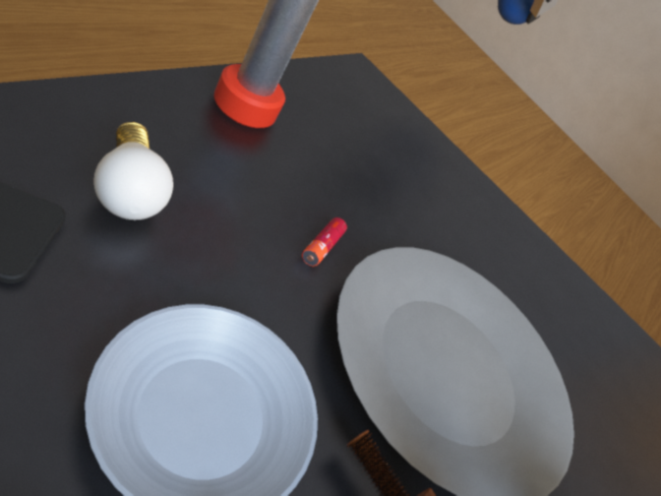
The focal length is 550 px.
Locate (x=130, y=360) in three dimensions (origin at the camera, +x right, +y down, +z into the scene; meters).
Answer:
(-0.131, 0.074, 0.363)

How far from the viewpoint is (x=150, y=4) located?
77.80 inches

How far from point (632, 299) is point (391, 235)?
6.892ft

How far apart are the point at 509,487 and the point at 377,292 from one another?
199mm

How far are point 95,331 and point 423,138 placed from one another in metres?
0.55

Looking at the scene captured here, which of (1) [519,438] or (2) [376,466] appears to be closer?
(2) [376,466]

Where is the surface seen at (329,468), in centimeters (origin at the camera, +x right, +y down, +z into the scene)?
(-0.1, 15.9, 39.4)

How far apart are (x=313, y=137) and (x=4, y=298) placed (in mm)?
386

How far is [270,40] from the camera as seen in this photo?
0.55 metres

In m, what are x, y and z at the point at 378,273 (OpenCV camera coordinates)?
(0.047, 0.024, 0.529)

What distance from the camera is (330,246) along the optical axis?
524 mm

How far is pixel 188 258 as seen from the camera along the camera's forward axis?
456 mm

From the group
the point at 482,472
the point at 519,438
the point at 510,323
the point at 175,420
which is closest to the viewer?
the point at 175,420

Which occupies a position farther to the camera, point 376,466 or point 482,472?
point 482,472

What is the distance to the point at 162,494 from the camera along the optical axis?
320mm

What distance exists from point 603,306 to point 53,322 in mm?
662

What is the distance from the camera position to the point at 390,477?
14.84 inches

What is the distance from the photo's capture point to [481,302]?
583 millimetres

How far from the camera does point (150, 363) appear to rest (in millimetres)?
375

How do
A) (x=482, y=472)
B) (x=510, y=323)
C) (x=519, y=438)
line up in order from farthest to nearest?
(x=510, y=323) > (x=519, y=438) > (x=482, y=472)

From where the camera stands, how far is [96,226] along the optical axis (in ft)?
1.43

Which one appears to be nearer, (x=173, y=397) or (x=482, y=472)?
(x=173, y=397)

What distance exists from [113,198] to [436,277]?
0.32 metres
